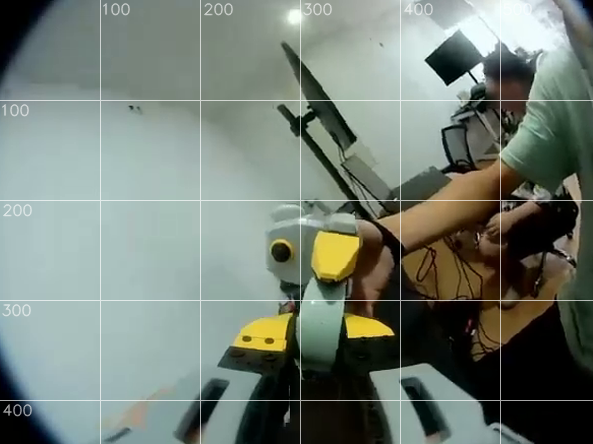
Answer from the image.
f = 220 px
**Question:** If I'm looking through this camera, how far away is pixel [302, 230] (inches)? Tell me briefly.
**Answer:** Approximately 8.3 inches.

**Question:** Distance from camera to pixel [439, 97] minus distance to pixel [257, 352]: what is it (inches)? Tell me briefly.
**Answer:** About 68.5 inches.

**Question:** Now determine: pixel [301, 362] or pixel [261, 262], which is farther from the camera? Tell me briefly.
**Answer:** Farther: pixel [261, 262]

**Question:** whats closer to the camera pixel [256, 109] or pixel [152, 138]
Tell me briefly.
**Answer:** Pixel [152, 138] is closer.

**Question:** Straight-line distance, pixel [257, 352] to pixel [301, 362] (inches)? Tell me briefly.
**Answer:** Looks like 1.2 inches.

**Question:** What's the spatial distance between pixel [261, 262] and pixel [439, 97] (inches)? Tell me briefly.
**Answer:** 104.2 inches or so.

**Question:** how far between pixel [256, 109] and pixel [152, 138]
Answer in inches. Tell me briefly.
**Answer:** Roughly 56.7 inches.

